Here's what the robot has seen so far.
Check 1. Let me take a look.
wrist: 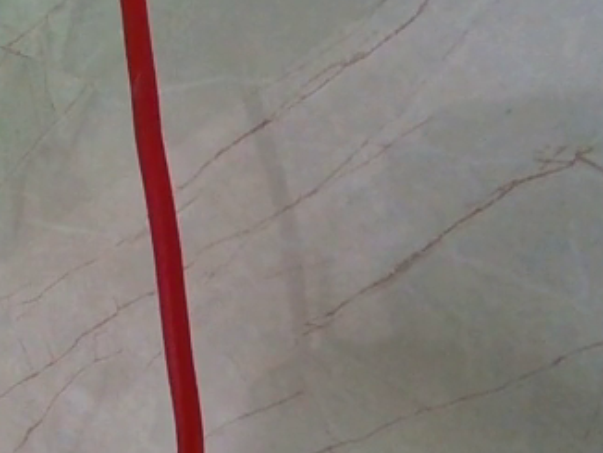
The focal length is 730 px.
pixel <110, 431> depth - 4.2 in
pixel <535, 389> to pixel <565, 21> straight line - 1.7 in
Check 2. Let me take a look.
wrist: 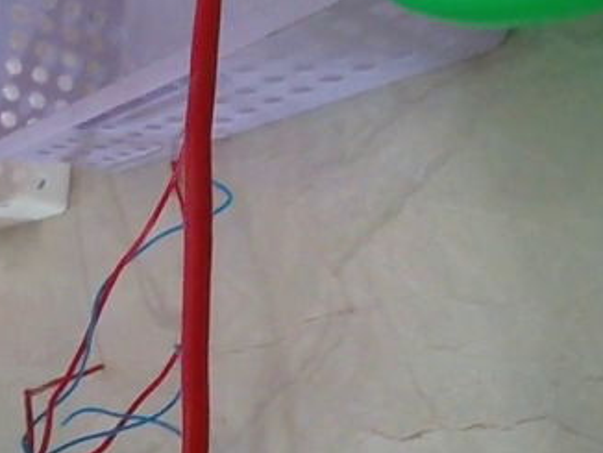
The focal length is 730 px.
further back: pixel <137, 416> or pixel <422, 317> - pixel <137, 416>
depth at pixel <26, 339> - 17.7 in
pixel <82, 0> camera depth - 16.3 in
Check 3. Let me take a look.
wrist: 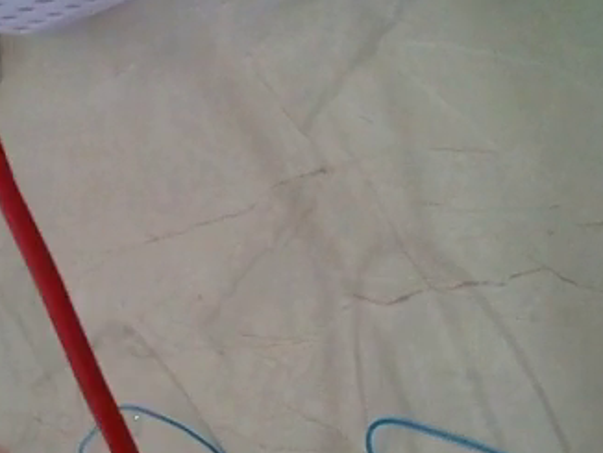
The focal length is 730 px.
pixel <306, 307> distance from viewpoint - 10.7 in
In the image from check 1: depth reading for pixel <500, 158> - 3.7 in
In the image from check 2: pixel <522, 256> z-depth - 9.6 in
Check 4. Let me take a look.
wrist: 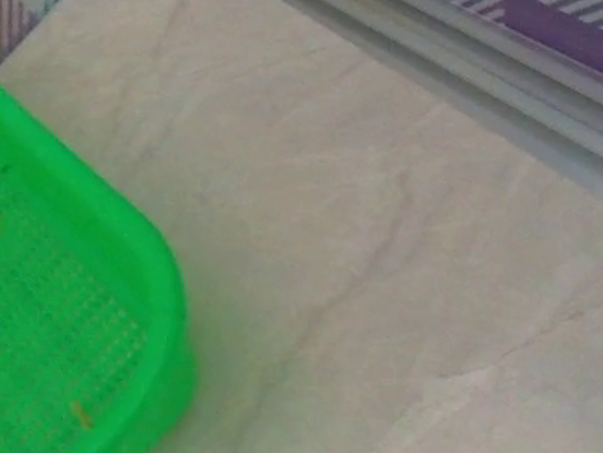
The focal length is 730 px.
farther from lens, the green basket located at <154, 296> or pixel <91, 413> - pixel <91, 413>
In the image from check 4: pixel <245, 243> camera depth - 16.1 in
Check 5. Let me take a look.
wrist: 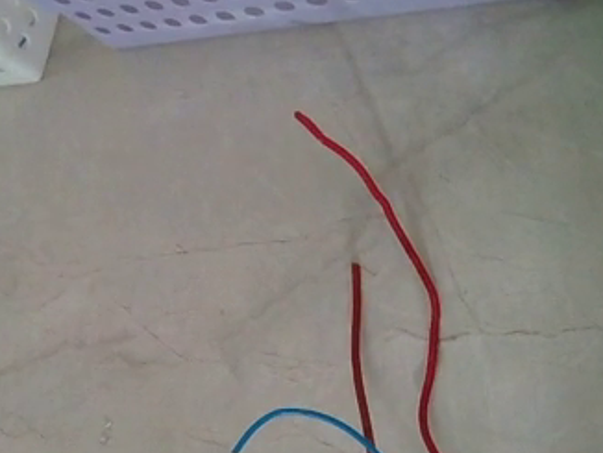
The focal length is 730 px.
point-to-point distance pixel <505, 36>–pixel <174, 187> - 6.0 in
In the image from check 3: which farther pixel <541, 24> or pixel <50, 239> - pixel <50, 239>
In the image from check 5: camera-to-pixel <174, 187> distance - 13.6 in
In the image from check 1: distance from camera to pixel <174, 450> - 4.1 in
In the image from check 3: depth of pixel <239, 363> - 11.5 in
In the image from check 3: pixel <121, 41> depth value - 13.1 in
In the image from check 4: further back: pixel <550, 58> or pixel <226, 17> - pixel <226, 17>
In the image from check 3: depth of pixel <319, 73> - 10.5 in
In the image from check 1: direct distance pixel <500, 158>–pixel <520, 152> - 0.1 in
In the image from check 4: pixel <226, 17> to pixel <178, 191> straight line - 5.1 in
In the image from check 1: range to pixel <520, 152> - 3.7 in
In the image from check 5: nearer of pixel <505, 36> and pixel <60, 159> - pixel <505, 36>
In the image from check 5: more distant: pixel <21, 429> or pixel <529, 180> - pixel <21, 429>
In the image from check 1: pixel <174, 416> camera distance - 4.0 in
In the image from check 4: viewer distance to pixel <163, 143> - 18.1 in
